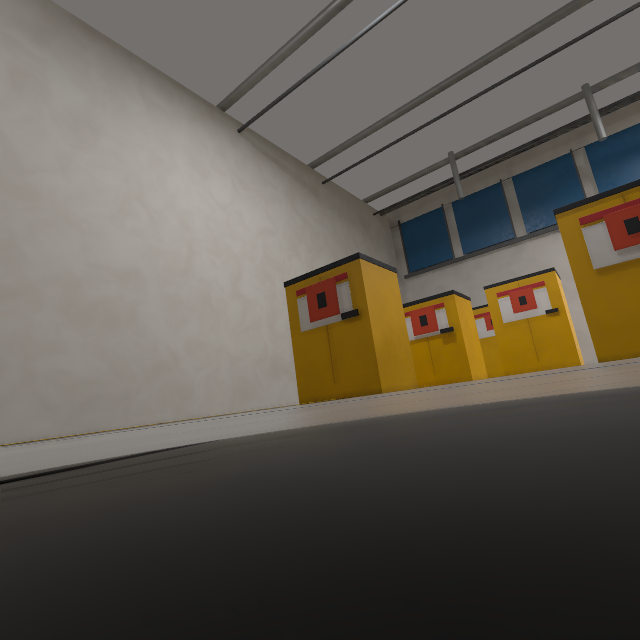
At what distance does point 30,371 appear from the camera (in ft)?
8.788

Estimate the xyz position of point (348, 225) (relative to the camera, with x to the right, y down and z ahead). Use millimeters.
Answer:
(531, -1760, 7044)

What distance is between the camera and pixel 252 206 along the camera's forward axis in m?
5.008

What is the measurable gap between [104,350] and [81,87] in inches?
97.22

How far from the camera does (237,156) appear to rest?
16.434ft

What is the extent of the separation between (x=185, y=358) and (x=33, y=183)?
187.0 cm

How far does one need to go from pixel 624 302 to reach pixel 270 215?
4132 mm

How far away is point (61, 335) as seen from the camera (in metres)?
2.885

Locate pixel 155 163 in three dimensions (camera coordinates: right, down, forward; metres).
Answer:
(-1.716, -1.633, 3.946)

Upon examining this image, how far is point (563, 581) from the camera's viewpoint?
93 mm

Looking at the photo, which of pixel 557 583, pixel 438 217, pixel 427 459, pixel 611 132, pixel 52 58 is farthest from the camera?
pixel 438 217

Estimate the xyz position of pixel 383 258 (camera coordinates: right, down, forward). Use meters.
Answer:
(1.333, -1.291, 7.940)

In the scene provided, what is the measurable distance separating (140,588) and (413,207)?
347.50 inches

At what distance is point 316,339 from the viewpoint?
2.436 m

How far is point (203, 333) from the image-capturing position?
12.844 ft

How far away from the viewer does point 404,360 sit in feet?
8.021

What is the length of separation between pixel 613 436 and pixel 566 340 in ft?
14.147

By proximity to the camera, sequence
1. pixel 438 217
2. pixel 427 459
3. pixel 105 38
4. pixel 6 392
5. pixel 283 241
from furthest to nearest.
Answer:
pixel 438 217 > pixel 283 241 > pixel 105 38 > pixel 6 392 > pixel 427 459

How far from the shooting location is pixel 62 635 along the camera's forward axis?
3.99 inches

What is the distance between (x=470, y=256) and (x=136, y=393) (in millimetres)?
6446

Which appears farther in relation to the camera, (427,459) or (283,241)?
(283,241)

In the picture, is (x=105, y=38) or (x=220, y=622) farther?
(x=105, y=38)

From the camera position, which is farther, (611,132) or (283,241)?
(611,132)
